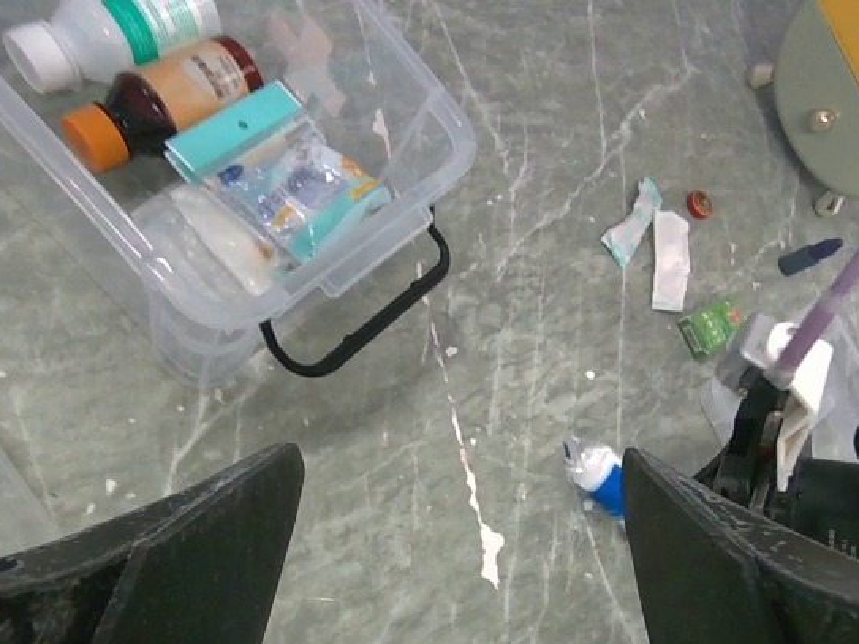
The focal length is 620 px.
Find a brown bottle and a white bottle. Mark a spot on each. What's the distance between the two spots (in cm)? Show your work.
Brown bottle: pixel (160, 98), depth ≈ 30.8 cm
White bottle: pixel (94, 40), depth ≈ 30.3 cm
Offset across the image ≈ 4.1 cm
Depth offset = 30.8 - 30.3 = 0.5 cm
Distance = sqrt(offset across the image^2 + depth offset^2) = sqrt(4.1^2 + 0.5^2) = 4.1 cm
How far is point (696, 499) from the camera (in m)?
0.106
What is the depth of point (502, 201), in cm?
45.6
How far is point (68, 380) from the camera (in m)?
0.301
